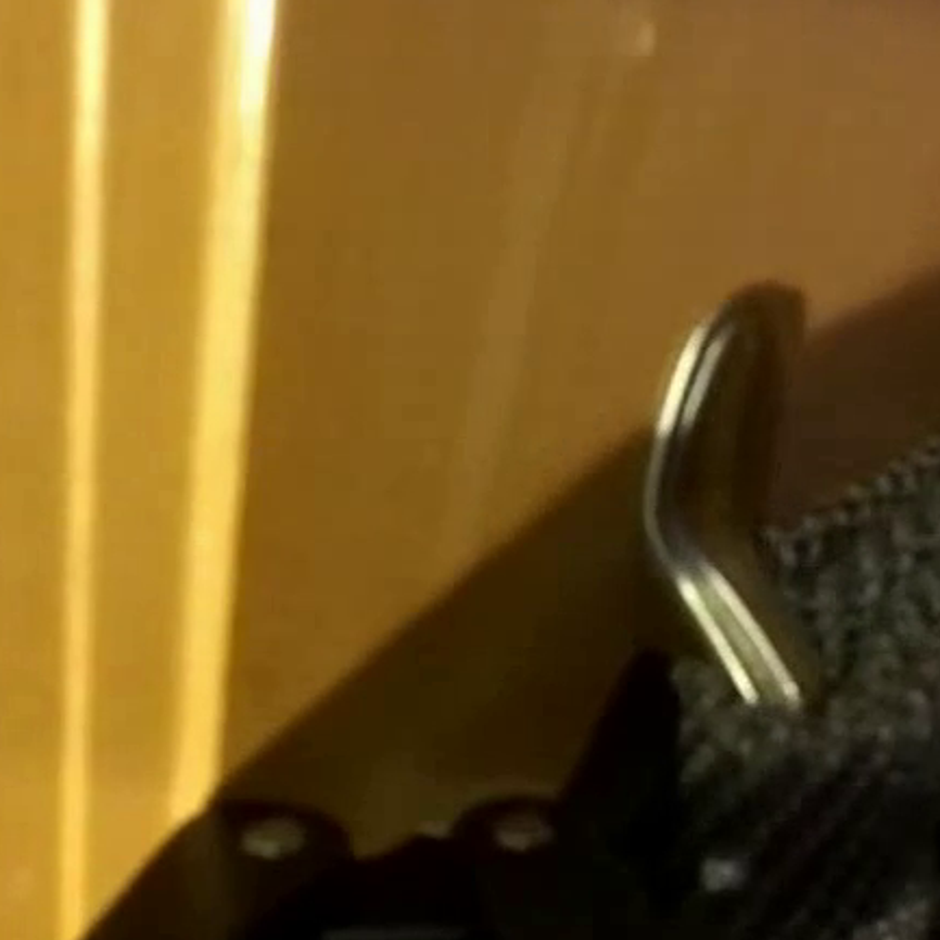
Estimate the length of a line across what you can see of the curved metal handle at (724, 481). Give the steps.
Actual size ≈ 3.9 cm
Edge pixels: (717, 306), (734, 686)
Size in the image = √((734 − 717)² + (686 − 306)²) = 380 px
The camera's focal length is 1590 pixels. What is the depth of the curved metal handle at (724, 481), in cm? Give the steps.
Distance from the camera = focal length × actual size / size in the image = 1590 × 3.9 / 380 = 16.3 cm
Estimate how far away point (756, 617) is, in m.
0.156
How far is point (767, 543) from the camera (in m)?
0.166
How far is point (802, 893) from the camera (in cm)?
15.4
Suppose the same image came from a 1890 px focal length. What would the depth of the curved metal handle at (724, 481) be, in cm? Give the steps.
Distance from the camera = focal length × actual size / size in the image = 1890 × 3.9 / 380 = 19.4 cm
